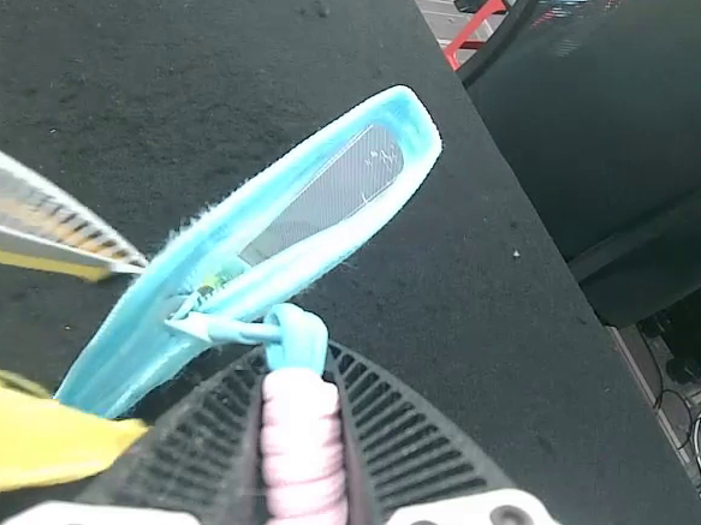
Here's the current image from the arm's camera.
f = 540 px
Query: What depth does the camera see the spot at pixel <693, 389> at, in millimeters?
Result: 997 mm
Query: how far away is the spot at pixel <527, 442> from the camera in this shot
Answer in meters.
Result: 0.397 m
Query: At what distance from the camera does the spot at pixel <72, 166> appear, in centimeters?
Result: 34.6 cm
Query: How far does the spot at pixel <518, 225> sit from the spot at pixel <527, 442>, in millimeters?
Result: 191 mm
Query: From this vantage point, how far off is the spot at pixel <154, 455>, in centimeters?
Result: 8.8 cm
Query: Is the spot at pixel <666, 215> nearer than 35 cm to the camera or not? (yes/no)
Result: No
